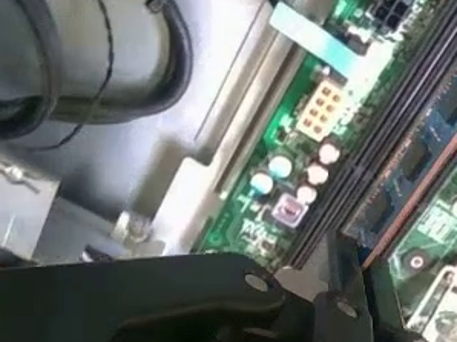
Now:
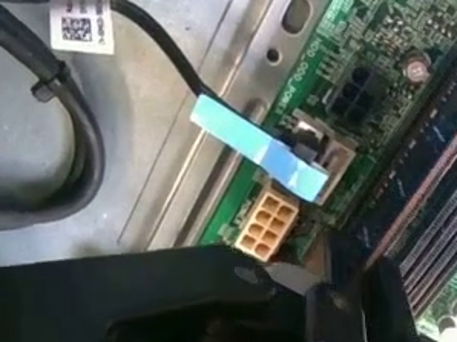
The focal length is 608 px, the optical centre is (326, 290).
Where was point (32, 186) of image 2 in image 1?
[138, 84]
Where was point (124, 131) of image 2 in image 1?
[208, 42]
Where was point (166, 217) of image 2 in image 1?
[237, 113]
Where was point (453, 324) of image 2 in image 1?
out of view
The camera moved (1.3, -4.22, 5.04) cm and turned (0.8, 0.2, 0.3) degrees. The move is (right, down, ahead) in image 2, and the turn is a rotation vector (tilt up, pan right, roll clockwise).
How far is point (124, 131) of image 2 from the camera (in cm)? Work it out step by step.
Match in image 1: (208, 42)
Lens distortion: small
Corrected for the turn = (208, 42) rotated by (-0.8, -0.2, -0.3) degrees = (205, 52)
Shift in x = 205 - 124 = 81 px
Pixels from centre = 205 - 326 = -121 px
Depth = (focal length * move right - pixels from centre * move ahead) / shift = (608 * 1.3 - (-121) * 5.04) / 81 = (790.4 - (-609.84)) / 81 = 1400.24 / 81 = 17.3 cm
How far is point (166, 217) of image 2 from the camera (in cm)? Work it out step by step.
Match in image 1: (237, 113)
Lens distortion: small
Corrected for the turn = (237, 113) rotated by (-0.8, -0.2, -0.3) degrees = (234, 123)
Shift in y = 123 - 217 = -94 px
Pixels from centre = 123 - 290 = -167 px
Depth = (focal length * move down - pixels from centre * move ahead) / shift = (608 * (-4.22) - (-167) * 5.04) / (-94) = (-2565.76 - (-841.68)) / (-94) = -1724.08 / (-94) = 18.3 cm
